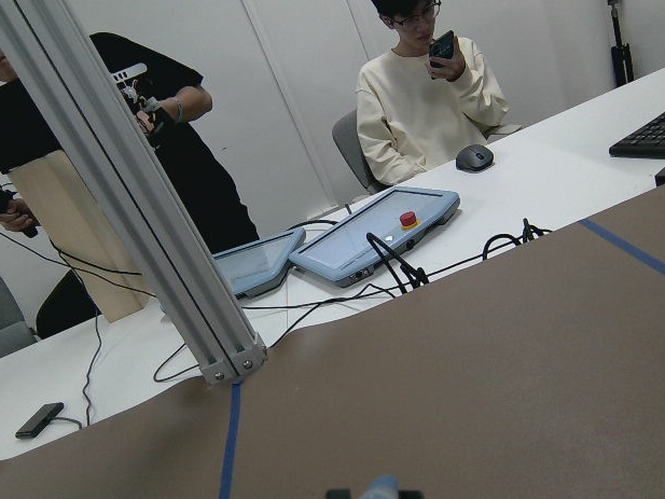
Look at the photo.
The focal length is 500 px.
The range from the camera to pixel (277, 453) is 16 inches.
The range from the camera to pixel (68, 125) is 17 inches.
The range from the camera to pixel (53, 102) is 17 inches.
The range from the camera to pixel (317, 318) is 32 inches.
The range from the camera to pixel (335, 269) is 34 inches.
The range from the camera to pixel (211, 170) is 58 inches.
